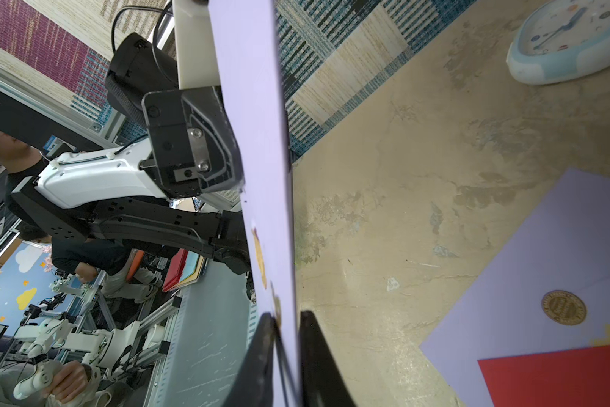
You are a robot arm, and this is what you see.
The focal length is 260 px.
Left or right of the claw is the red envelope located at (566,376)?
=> right
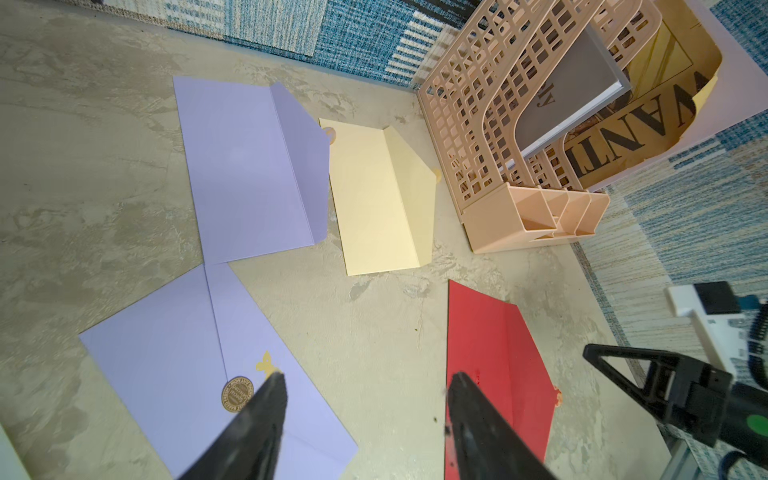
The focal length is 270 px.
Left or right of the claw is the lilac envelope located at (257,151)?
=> left
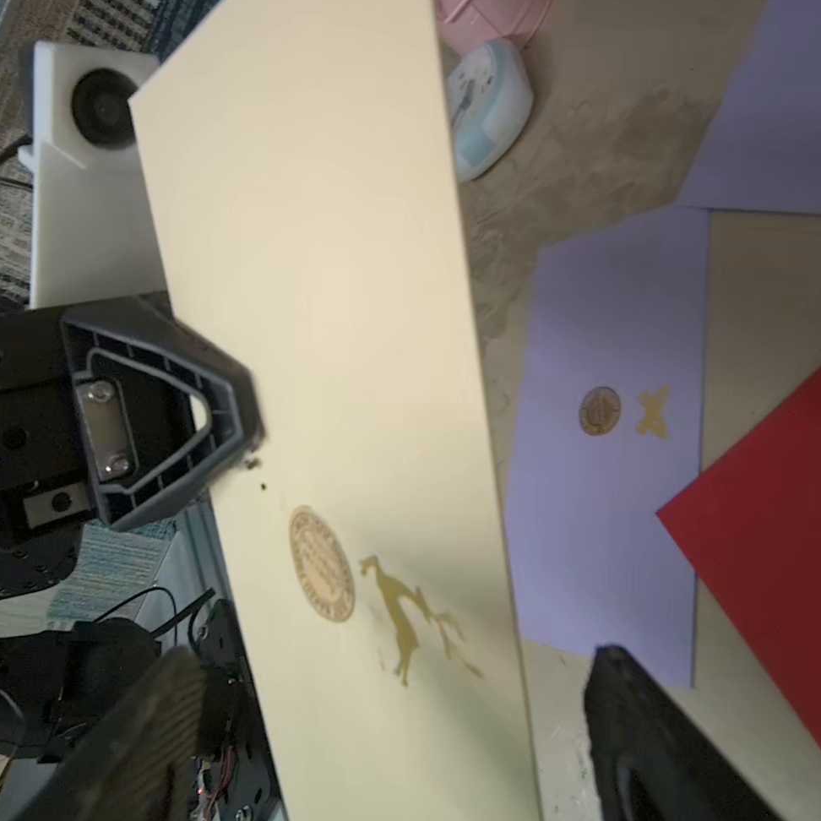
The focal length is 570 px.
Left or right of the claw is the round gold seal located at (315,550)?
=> left
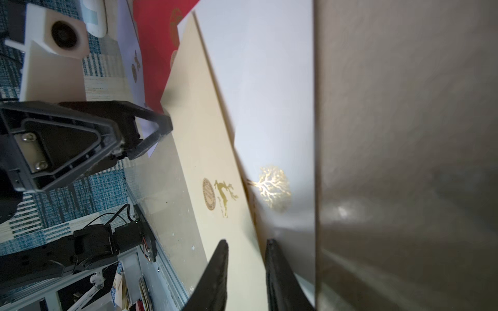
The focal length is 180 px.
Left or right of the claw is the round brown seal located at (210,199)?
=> left
